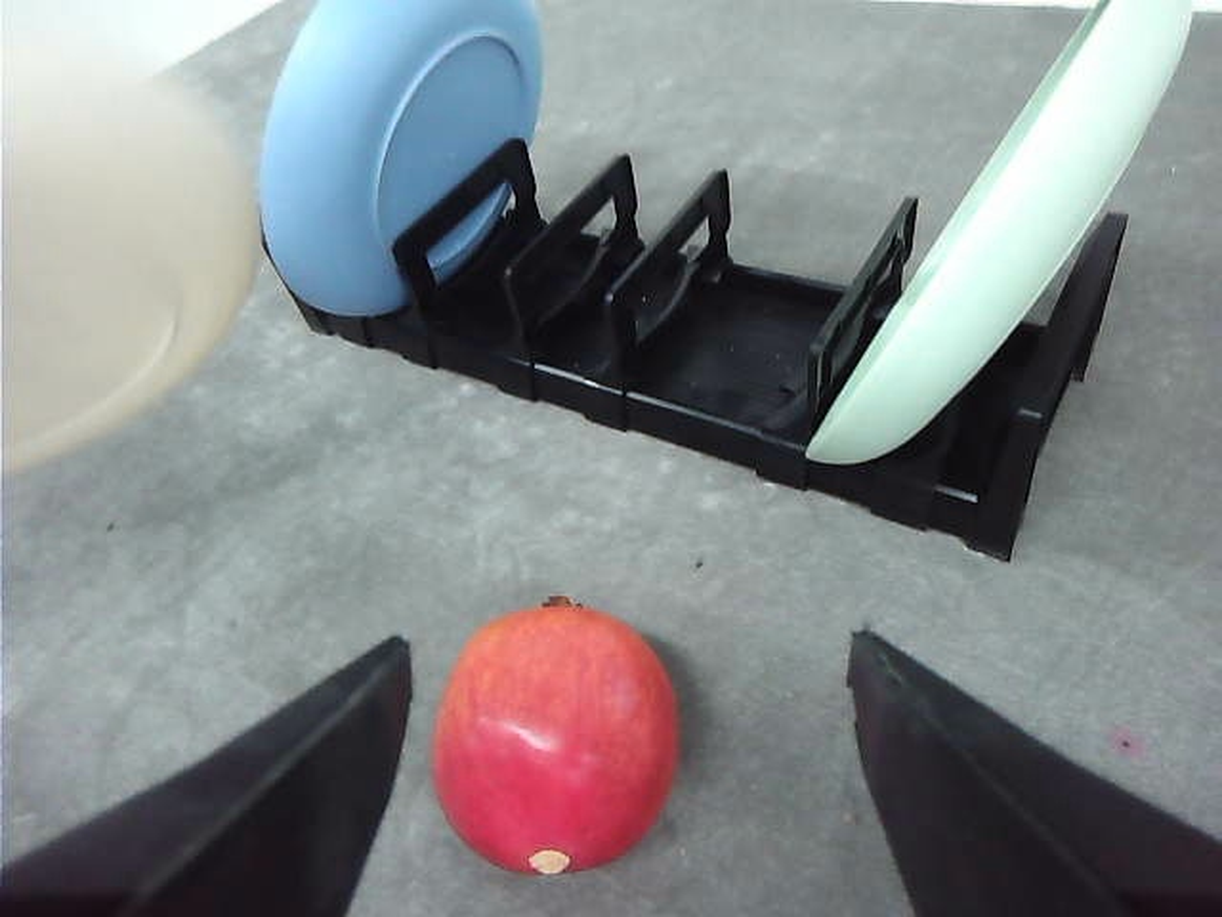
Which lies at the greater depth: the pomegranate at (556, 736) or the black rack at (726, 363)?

black rack

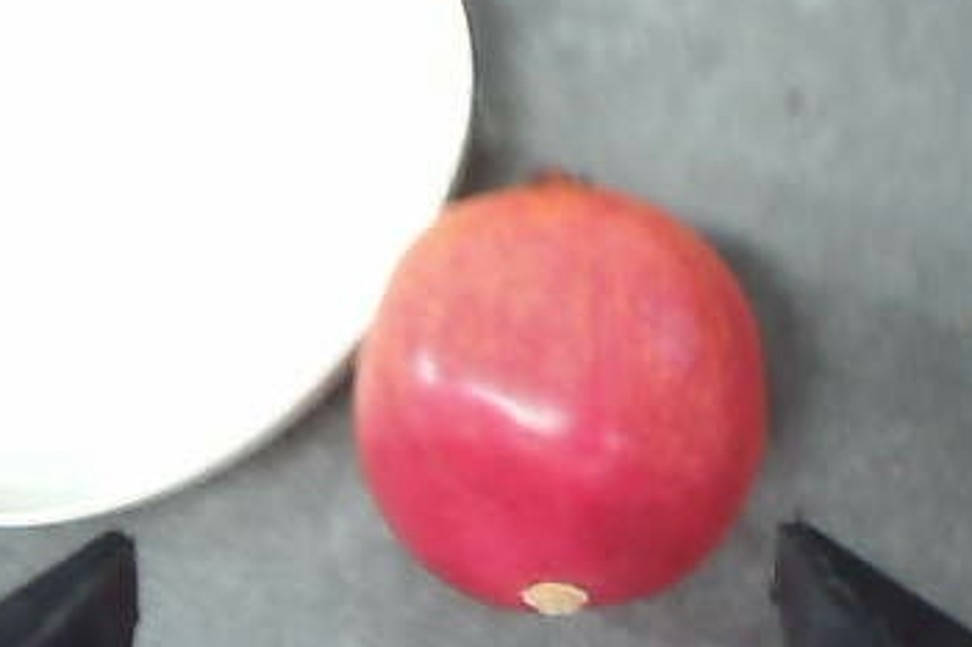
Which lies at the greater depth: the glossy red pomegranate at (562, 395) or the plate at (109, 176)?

plate

